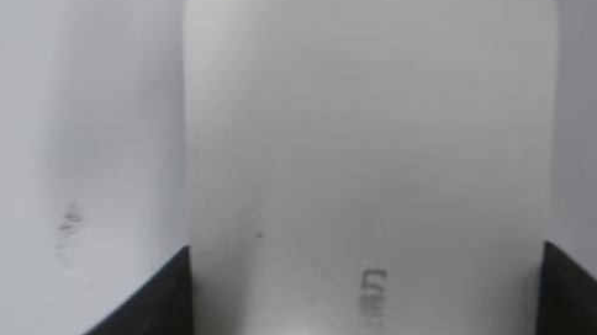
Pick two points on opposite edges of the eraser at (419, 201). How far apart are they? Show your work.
Actual size ≈ 6.3 cm
Edge pixels: (189, 201), (548, 201)
Apparent size = 548 − 189 = 359 px
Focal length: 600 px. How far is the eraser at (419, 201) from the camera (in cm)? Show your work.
Distance = focal length × actual size ÷ apparent size = 600 × 6.3 ÷ 359 = 10.5 cm
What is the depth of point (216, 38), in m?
0.101
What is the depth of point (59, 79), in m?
0.126
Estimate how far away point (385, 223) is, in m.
0.106
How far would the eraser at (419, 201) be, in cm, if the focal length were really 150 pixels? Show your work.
Distance = focal length × actual size ÷ apparent size = 150 × 6.3 ÷ 359 = 2.6 cm
